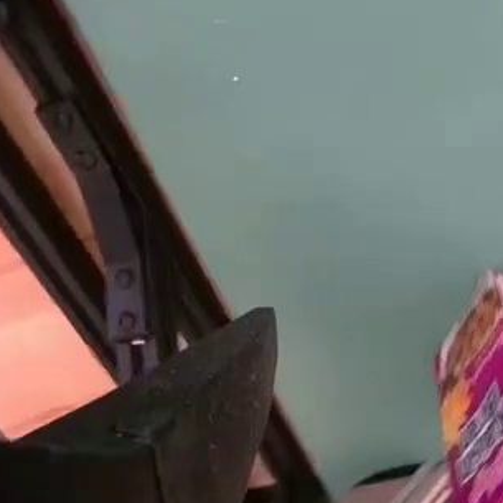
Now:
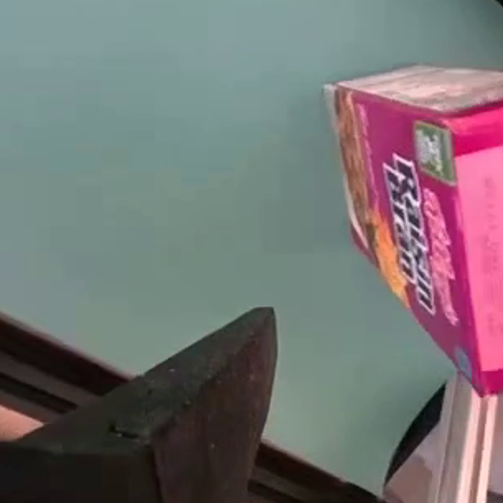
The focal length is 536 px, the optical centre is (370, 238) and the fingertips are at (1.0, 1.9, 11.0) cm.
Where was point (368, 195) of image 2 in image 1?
[467, 367]
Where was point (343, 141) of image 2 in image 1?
[475, 315]
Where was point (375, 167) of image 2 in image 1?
[485, 370]
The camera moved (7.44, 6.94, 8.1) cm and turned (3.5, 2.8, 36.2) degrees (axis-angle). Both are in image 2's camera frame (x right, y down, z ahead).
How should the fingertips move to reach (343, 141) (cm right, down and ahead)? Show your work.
In image 1: (475, 315)
Lens distortion: small
Corrected for the turn = (475, 315) rotated by (-3.5, -2.8, -36.2) degrees = (485, 277)
Parallax in x = 485 - 343 = 142 px
Pixels from centre = 485 - 370 = 115 px
Depth = (focal length × move right - pixels from centre × move ahead) / parallax = (536 × 7.44 - 115 × 8.1) / 142 = (3987.84 - 931.5) / 142 = 3056.34 / 142 = 21.5 cm
Right of the camera = (x - centre x) × depth / focal length = (343 - 370) × 21.5 / 536 = -1.1 cm
Down from the camera = (y - centre y) × depth / focal length = (141 - 238) × 21.5 / 536 = -3.9 cm
Offset = (right, down, depth) - fingertips = (-1.1, -3.9, 21.5) - (1.0, 1.9, 11.0) = (-2.1, -5.8, 10.5) cm
Between the fingers? no
